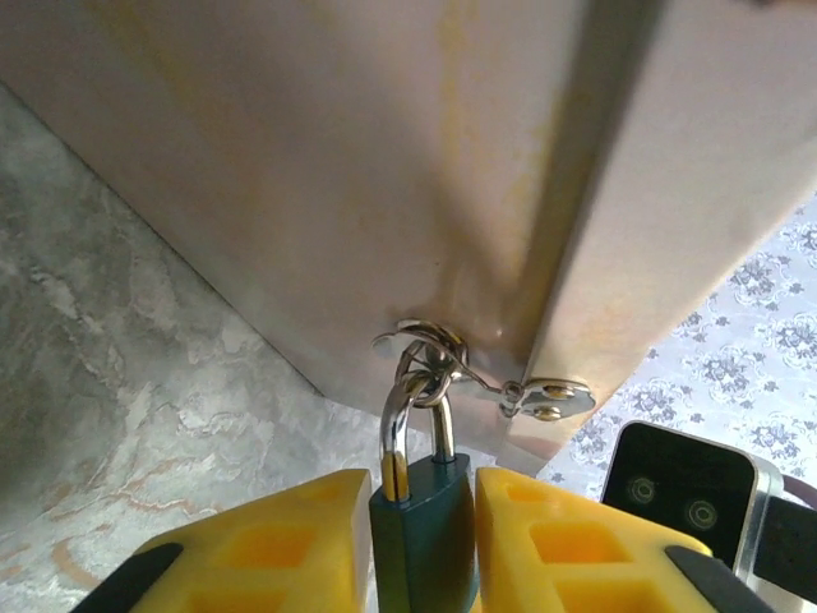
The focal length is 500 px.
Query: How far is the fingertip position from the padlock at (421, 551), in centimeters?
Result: 1.3
